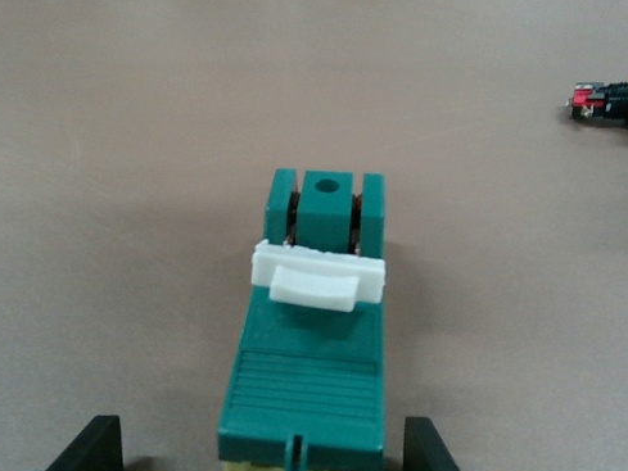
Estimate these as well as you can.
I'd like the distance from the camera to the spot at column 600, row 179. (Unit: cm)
27.5 cm
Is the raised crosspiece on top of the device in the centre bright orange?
No, the crosspiece is white.
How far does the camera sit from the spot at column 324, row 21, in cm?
49.1 cm
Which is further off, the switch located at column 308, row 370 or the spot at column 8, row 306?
The spot at column 8, row 306
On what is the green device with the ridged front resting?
The green device is resting on a plain greyish-brown surface.
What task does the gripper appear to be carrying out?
The gripper appears to be positioning its jaws around the green device, possibly in order to grasp it.
